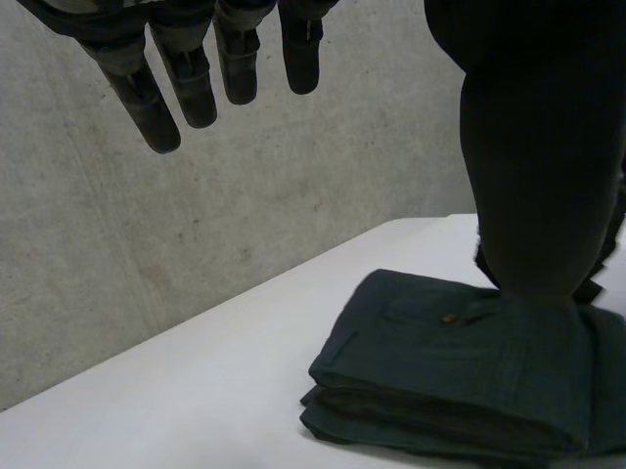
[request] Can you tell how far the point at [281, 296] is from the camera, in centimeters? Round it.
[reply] 70 centimeters.
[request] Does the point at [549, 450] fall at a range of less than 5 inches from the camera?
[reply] No.
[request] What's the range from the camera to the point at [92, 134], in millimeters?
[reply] 618 millimeters.
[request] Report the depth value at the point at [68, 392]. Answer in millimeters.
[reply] 552 millimeters.
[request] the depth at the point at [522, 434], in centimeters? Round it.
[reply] 24 centimeters.
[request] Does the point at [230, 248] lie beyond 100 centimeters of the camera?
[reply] No.
